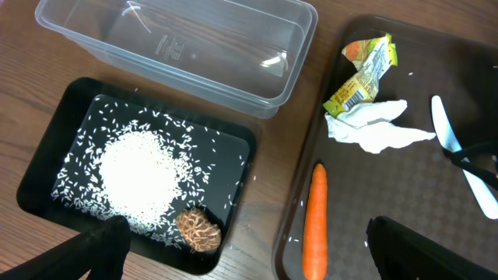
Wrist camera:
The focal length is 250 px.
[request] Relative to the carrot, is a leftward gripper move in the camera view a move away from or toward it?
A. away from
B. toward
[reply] A. away from
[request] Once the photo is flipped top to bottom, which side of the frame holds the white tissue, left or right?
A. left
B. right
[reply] B. right
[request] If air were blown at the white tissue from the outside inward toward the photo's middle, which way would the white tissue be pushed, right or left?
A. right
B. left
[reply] B. left
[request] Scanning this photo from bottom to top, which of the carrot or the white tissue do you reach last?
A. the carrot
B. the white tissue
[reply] B. the white tissue
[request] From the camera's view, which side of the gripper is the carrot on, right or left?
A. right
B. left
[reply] A. right
